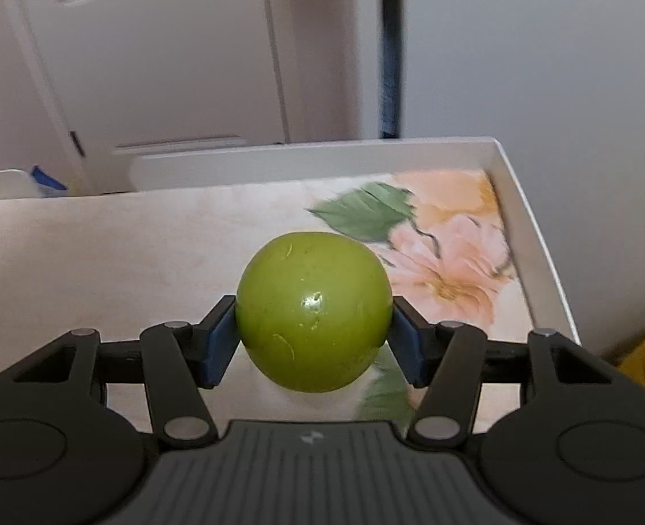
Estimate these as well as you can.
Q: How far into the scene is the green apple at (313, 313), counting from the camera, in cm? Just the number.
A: 11.4
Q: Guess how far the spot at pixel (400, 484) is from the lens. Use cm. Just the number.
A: 5.0
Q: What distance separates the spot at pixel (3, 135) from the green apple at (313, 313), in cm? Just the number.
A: 134.9
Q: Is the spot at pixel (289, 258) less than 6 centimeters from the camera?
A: nope
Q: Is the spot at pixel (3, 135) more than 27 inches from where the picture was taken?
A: yep
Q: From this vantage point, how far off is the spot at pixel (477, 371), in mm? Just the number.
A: 79
